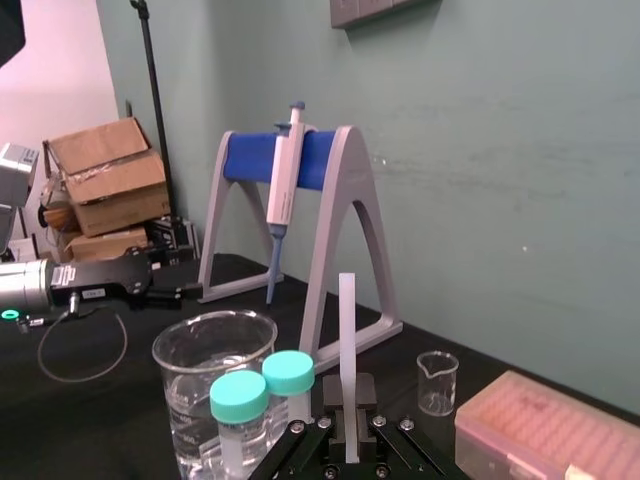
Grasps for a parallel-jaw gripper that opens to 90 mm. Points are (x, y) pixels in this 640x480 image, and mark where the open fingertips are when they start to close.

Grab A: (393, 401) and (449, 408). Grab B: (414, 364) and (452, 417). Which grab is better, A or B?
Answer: B

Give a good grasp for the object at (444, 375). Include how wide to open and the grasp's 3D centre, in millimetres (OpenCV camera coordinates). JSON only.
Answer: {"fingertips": [[405, 384], [468, 392]], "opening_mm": 60, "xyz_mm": [111, 141, 389]}

